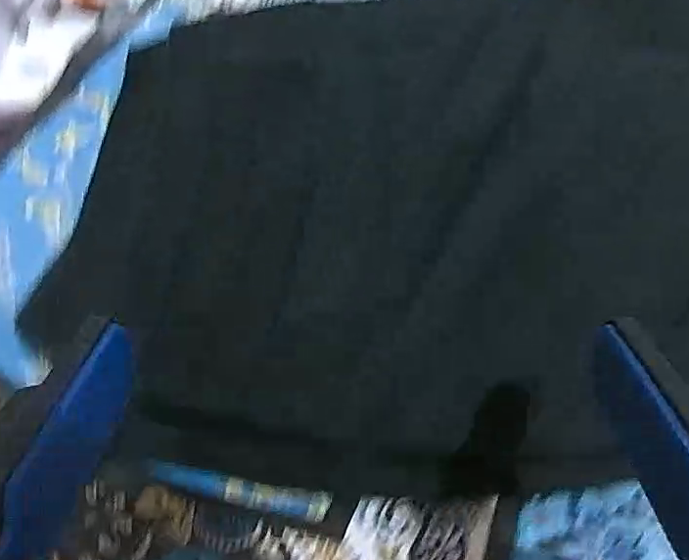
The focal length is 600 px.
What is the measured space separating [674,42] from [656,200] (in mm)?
104

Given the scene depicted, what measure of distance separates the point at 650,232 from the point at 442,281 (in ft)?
0.24

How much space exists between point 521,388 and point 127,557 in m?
0.12

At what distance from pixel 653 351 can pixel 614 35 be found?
0.660 feet

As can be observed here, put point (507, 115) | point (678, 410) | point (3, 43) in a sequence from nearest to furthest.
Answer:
1. point (678, 410)
2. point (507, 115)
3. point (3, 43)

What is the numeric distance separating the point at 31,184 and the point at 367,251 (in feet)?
0.47

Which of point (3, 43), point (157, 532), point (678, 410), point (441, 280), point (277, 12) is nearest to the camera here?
point (678, 410)

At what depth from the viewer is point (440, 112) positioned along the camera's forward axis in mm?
221

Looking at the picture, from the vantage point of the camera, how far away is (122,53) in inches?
10.05

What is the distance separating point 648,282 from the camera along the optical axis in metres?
0.17

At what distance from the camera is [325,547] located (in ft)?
0.49

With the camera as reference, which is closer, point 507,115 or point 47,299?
point 47,299

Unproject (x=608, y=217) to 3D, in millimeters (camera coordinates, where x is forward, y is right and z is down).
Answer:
(190, 89, -18)

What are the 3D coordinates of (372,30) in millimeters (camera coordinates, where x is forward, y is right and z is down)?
(240, 12, -105)

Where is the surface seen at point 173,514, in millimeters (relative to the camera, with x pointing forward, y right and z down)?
(161, -49, 70)

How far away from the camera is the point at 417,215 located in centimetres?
19.9

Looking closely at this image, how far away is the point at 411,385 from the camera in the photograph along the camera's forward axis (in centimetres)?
16.8

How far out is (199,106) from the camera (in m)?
0.23

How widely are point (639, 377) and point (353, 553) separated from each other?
0.304 ft

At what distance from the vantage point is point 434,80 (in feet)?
0.75

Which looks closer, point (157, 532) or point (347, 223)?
point (157, 532)

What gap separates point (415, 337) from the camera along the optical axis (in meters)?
0.18

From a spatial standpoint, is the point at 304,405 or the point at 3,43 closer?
the point at 304,405
